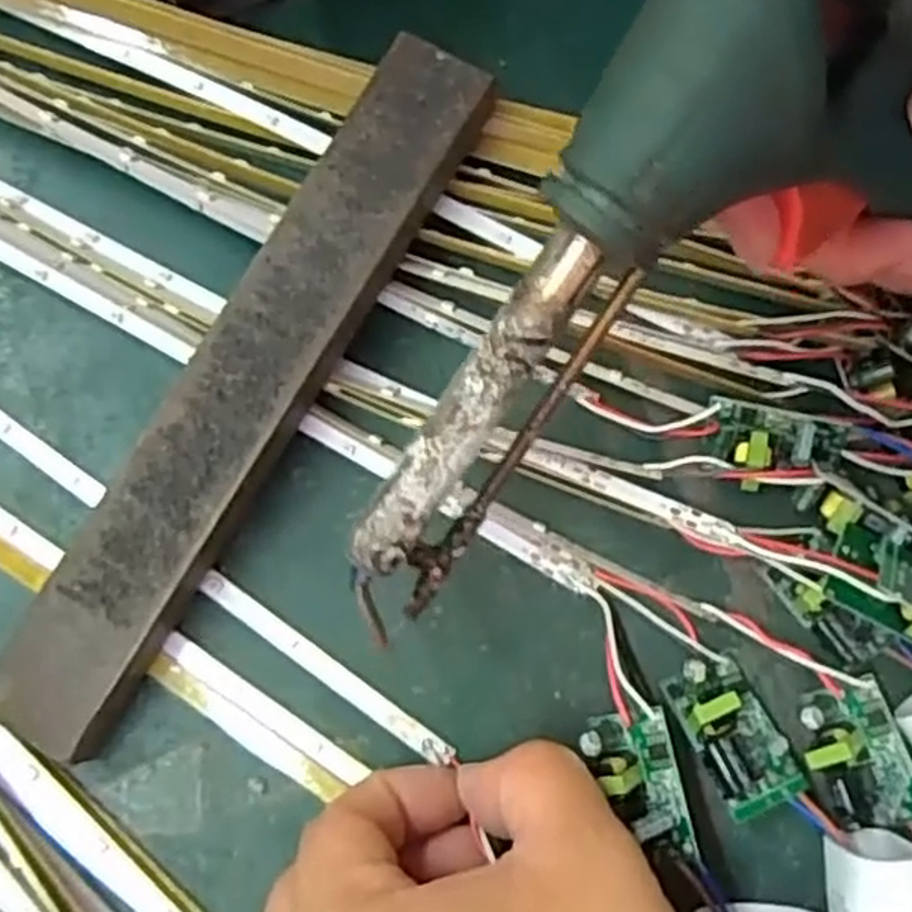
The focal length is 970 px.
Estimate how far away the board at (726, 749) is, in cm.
23.7
